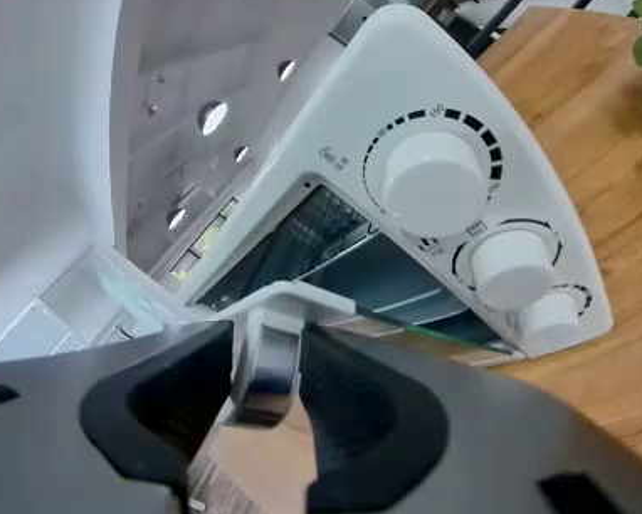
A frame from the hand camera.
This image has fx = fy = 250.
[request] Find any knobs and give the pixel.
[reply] (x=434, y=173)
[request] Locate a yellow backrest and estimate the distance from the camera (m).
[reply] yellow backrest not visible
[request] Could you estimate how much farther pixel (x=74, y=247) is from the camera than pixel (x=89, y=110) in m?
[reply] roughly 1.030 m
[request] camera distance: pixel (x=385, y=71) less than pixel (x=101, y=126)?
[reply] yep
